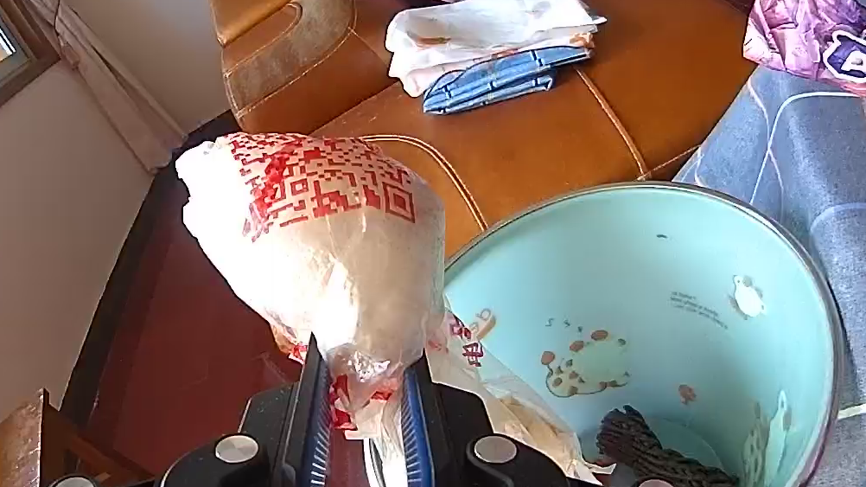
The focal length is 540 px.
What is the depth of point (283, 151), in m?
0.115
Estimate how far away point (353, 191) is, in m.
0.109
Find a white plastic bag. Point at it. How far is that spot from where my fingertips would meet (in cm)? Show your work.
Where the fingertips would meet: pixel (362, 356), depth: about 13.1 cm
White plastic bag: pixel (321, 232), depth: about 10.6 cm
Ahead = object depth - fingertip depth = 10.6 - 13.1 = -2.5 cm
Right of the fingertips: about -0.8 cm
Down from the fingertips: about -3.2 cm
Distance = sqrt(ahead^2 + right^2 + down^2) = sqrt((-2.5)^2 + (-0.8)^2 + (-3.2)^2) = 4.1 cm
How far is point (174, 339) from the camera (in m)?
1.559
